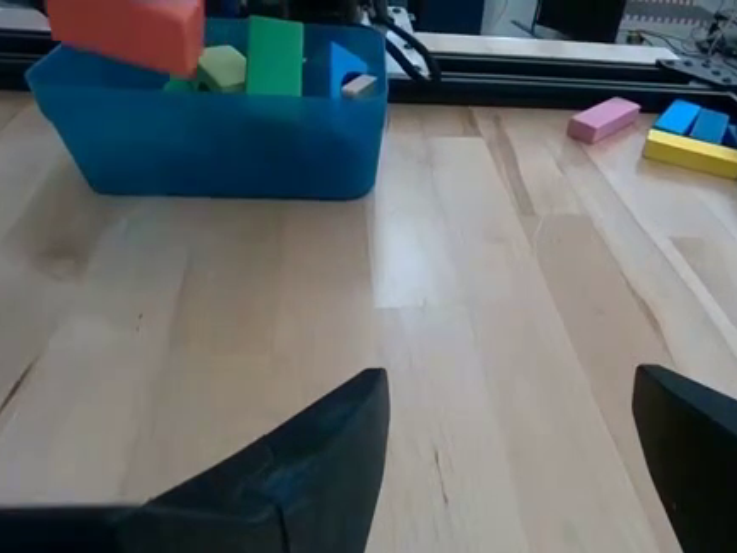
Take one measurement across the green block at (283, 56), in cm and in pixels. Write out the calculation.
Actual size ≈ 2.9 cm
Edges: (249, 55), (303, 57)
Size in the image = √((303 − 249)² + (57 − 55)²) = 54 px
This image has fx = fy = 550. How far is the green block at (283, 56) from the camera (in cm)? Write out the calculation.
Depth = focal length × actual size / size in the image = 550 × 2.9 / 54 = 29.5 cm
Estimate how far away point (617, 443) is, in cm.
22.6
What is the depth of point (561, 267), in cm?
31.3
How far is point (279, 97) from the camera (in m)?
0.285
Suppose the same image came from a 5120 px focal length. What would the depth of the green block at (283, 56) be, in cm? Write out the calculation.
Depth = focal length × actual size / size in the image = 5120 × 2.9 / 54 = 275.0 cm
